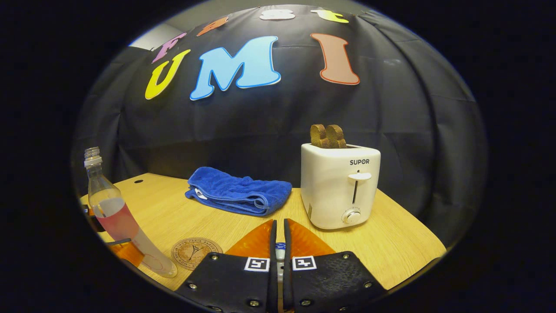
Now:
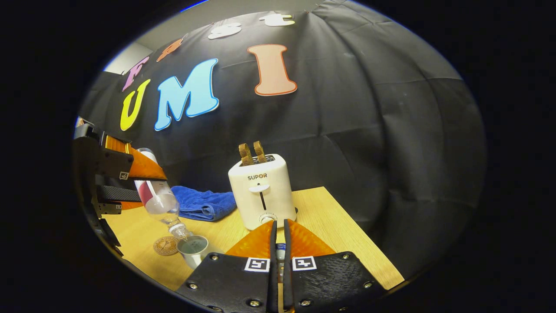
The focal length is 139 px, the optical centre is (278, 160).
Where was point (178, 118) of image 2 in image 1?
[224, 88]
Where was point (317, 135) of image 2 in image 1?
[376, 132]
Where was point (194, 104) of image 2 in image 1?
[248, 75]
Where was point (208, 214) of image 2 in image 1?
[258, 207]
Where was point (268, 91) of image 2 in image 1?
[333, 78]
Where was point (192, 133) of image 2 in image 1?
[240, 107]
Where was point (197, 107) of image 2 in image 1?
[252, 78]
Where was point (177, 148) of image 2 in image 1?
[216, 121]
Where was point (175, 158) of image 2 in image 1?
[211, 134]
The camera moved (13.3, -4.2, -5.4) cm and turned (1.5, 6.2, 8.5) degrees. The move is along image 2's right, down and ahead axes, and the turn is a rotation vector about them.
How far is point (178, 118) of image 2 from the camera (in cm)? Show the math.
Match in image 1: (224, 88)
Lens distortion: too large to triangulate
Estimated depth ≈ 41.6 cm
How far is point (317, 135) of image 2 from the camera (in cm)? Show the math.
Match in image 1: (376, 132)
Lens distortion: too large to triangulate
Estimated depth ≈ 47.0 cm
